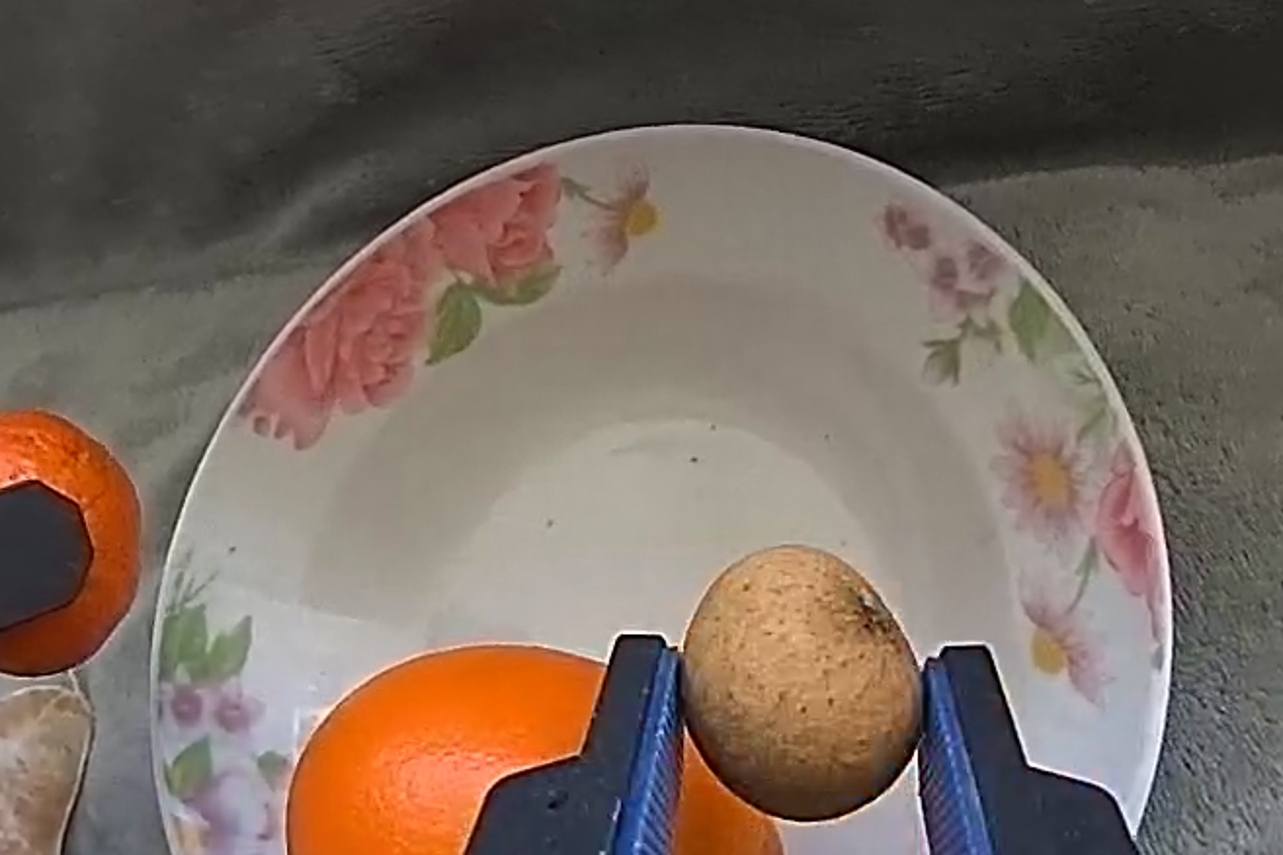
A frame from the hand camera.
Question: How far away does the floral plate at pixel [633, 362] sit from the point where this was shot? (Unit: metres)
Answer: About 0.22 metres from the camera.

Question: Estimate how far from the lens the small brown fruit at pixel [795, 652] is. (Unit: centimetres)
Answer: Approximately 11 centimetres.

